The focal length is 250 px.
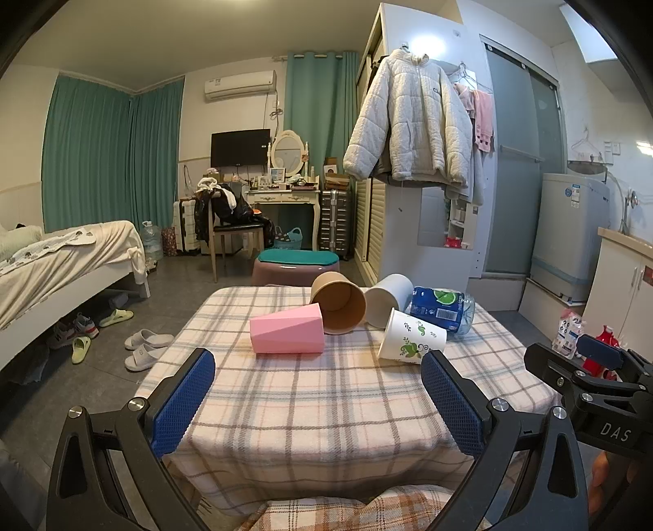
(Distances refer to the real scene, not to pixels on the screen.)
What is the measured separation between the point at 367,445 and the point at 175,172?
354.2cm

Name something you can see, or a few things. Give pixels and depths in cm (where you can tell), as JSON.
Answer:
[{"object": "bed", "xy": [61, 266]}, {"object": "plaid-covered table", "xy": [310, 400], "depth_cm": 25.9}, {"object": "plain white cup", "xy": [388, 300], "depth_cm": 38.9}, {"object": "brown paper cup", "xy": [339, 302], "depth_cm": 41.8}, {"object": "green cushion", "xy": [297, 257], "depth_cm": 96.1}, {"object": "pink faceted cup", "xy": [288, 331], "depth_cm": 31.8}]

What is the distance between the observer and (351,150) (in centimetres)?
99.0

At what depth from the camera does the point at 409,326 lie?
11.76 inches

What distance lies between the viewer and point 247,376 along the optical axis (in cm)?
29.1

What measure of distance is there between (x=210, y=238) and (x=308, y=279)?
4.209 feet

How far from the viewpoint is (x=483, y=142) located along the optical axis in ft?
3.408

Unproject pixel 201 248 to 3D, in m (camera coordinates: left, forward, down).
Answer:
(1.333, 2.684, -0.353)

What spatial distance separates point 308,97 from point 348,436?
10.166 feet

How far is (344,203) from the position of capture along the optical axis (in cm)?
238.9

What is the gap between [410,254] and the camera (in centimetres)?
137.1

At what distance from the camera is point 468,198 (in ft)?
3.849

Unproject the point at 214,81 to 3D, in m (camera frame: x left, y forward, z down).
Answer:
(1.245, 2.154, -2.401)

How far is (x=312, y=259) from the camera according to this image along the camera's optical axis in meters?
0.939

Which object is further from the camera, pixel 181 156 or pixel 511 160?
pixel 181 156

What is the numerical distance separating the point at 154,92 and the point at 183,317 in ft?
11.251

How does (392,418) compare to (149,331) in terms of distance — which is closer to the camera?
(392,418)

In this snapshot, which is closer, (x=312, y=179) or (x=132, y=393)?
(x=132, y=393)
